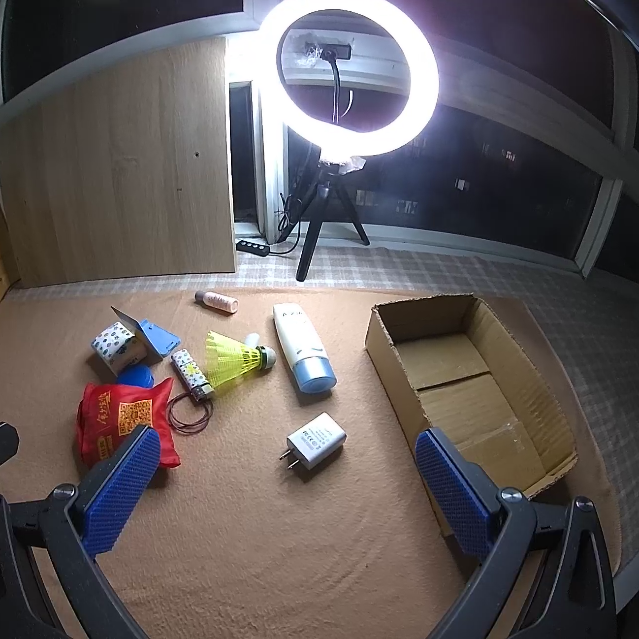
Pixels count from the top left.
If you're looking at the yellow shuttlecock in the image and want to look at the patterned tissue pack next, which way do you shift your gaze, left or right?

left

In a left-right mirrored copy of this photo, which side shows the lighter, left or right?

right

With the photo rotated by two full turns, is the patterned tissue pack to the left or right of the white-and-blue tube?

left

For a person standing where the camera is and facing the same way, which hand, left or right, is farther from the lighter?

right

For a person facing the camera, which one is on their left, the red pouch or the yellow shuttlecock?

the yellow shuttlecock

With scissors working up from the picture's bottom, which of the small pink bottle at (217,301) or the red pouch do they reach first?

the red pouch

